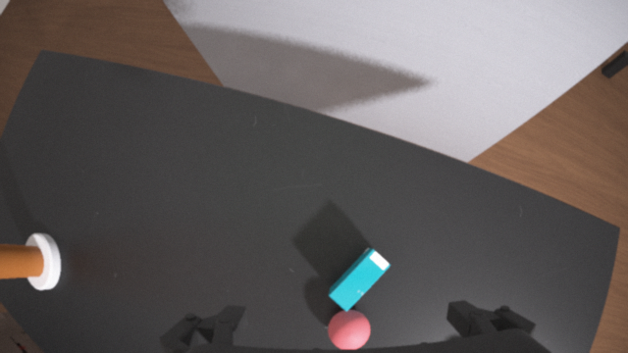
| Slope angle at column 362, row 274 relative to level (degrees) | 0 degrees |
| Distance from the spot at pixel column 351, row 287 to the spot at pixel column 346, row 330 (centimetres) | 4 cm |
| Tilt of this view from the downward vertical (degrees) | 13 degrees |
